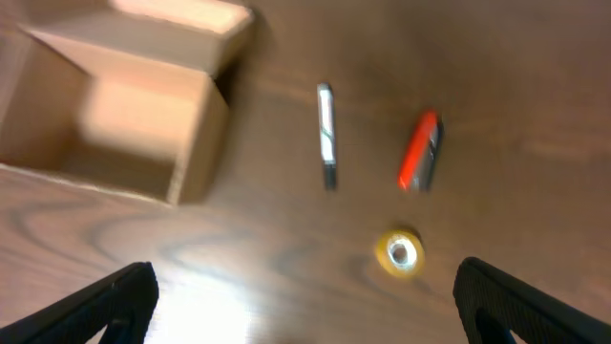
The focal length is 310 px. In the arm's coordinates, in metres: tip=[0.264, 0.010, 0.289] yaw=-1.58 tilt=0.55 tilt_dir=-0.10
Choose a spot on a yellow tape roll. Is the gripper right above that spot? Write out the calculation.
Yellow tape roll: pixel (399, 251)
Going straight down, the gripper lands at: (290, 225)
Offset right in the image ≈ 0.140 m
Offset up in the image ≈ -0.033 m
Image right, in the arm's axes = (cos(yaw), sin(yaw)) = (cos(-1.58), sin(-1.58)) = (-0.009, -1.000)
Image up, in the arm's axes = (-sin(yaw), cos(yaw)) = (1.000, -0.009)
Move = offset right × image right + offset up × image up = 0.140 × (-0.009, -1.000) + (-0.033) × (1.000, -0.009) = (-0.034, -0.140) m
Goal = tip + move = (0.264, 0.010) + (-0.034, -0.140) = (0.230, -0.130) m
Length of the move = √((-0.034)² + (-0.140)²) = 0.144 m
Lined up (within 0.02 m)? 0.144 ≥ 0.02, so no
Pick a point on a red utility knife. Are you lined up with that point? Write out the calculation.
Red utility knife: pixel (423, 148)
Going straight down, the gripper lands at: (290, 225)
Offset right in the image ≈ 0.172 m
Offset up in the image ≈ 0.101 m
Image right, in the arm's axes = (cos(yaw), sin(yaw)) = (cos(-1.58), sin(-1.58)) = (-0.009, -1.000)
Image up, in the arm's axes = (-sin(yaw), cos(yaw)) = (1.000, -0.009)
Move = offset right × image right + offset up × image up = 0.172 × (-0.009, -1.000) + 0.101 × (1.000, -0.009) = (0.099, -0.173) m
Goal = tip + move = (0.264, 0.010) + (0.099, -0.173) = (0.363, -0.163) m
Length of the move = √(0.099² + (-0.173)²) = 0.199 m
Lined up (within 0.02 m)? 0.199 ≥ 0.02, so no
